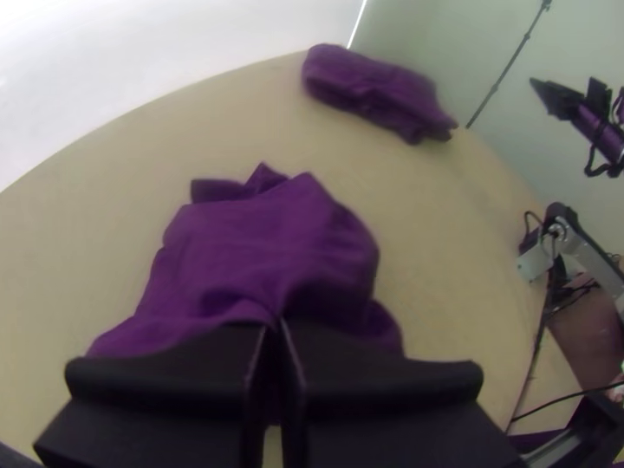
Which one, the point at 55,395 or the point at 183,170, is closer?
the point at 55,395

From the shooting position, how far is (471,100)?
1269 millimetres

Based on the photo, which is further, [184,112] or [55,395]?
[184,112]

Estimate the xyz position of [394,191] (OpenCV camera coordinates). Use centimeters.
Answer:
(12.9, -6.4, 44.8)

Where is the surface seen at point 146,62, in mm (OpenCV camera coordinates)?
(-317, -350, 460)

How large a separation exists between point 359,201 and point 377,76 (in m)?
0.335

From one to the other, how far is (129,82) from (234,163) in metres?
0.336

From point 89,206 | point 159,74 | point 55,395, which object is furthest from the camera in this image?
point 159,74

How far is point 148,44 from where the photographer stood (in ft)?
1.415

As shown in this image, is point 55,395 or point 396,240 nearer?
point 55,395

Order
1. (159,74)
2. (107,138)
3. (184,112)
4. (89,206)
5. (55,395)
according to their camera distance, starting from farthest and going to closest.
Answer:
1. (159,74)
2. (184,112)
3. (107,138)
4. (89,206)
5. (55,395)

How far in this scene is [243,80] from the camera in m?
0.505

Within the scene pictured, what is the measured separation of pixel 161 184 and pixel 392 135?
0.410m

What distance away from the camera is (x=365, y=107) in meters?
0.502

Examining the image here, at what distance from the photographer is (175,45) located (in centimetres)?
48.5

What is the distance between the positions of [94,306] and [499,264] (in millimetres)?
586

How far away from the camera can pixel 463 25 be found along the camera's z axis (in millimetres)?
1304

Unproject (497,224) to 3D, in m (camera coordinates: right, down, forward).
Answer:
(0.361, -0.019, 0.497)

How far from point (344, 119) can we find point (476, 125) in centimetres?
111.7

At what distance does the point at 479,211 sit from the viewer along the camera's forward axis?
19.59 inches

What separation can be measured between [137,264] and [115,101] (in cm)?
40.8

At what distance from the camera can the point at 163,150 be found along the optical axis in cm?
36.9

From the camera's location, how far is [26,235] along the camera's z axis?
245 mm
